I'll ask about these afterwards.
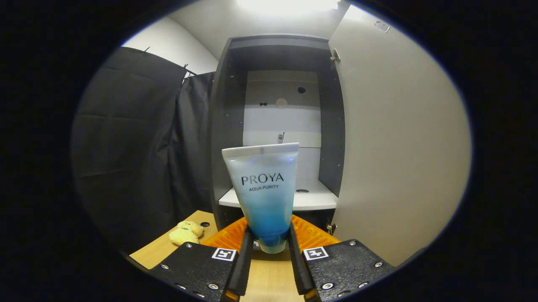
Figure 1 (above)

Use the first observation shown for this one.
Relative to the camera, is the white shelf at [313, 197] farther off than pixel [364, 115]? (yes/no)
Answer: yes
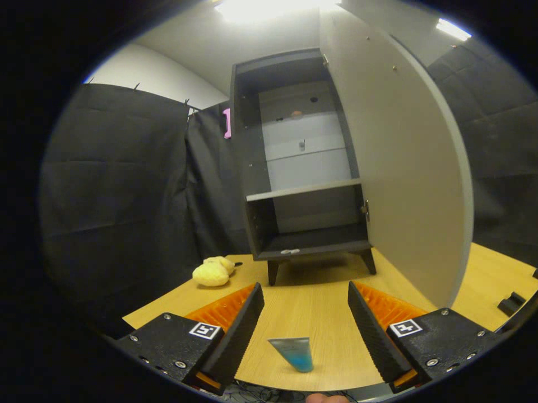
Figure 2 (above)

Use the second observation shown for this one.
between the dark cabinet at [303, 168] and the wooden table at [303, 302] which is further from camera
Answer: The dark cabinet lies farther out.
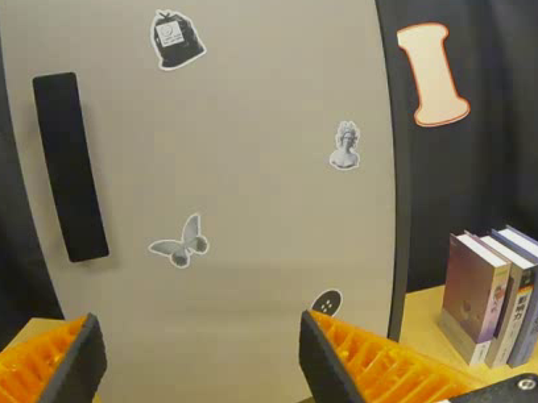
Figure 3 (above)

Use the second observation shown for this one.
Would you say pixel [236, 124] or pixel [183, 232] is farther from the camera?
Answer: Pixel [183, 232] is farther.
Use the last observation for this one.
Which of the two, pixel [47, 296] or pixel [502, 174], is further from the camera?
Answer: Pixel [502, 174] is more distant.
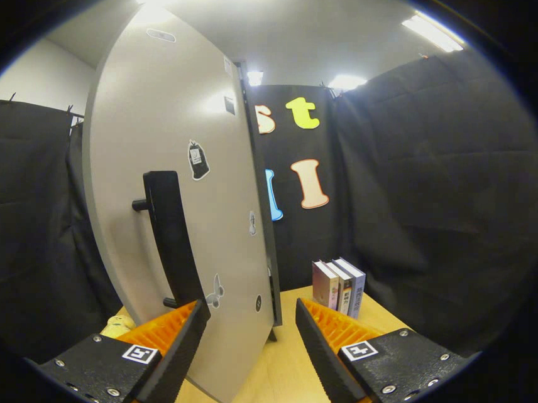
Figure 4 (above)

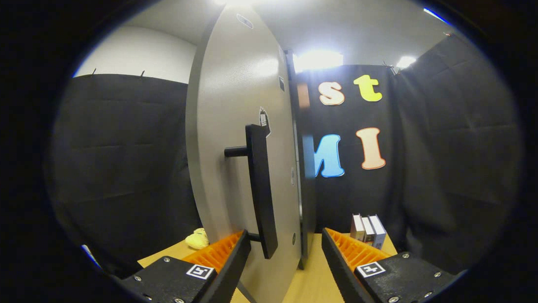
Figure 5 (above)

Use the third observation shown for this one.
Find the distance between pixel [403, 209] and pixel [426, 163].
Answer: About 79.2 centimeters, straight-line.
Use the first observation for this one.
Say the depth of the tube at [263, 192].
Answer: Roughly 9.1 centimeters.
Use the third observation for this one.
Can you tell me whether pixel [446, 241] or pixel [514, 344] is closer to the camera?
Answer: Pixel [514, 344] sits closer.
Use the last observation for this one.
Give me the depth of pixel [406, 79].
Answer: That's 72.8 centimeters.
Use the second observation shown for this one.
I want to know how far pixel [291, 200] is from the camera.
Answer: Roughly 72.5 centimeters.
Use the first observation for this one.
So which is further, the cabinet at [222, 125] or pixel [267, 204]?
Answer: I'd go with the cabinet at [222, 125].
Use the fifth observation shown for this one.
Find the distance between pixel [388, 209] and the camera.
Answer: 85.0 centimeters.
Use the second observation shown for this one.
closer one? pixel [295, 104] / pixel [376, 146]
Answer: The nearer one is pixel [376, 146].
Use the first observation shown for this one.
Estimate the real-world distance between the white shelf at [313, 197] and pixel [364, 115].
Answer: They're about 29.5 centimeters apart.
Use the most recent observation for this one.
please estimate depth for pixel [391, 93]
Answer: Estimated at 93.6 centimeters.
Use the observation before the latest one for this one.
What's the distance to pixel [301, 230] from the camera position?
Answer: Approximately 119.6 centimeters.
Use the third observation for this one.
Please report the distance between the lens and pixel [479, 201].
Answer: Approximately 120.9 centimeters.
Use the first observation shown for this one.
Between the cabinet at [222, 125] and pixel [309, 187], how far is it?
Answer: It's about 38.2 centimeters.
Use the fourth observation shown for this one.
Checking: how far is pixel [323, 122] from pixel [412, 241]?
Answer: About 100.3 centimeters.
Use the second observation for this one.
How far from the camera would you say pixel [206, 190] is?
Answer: Estimated at 116.7 centimeters.
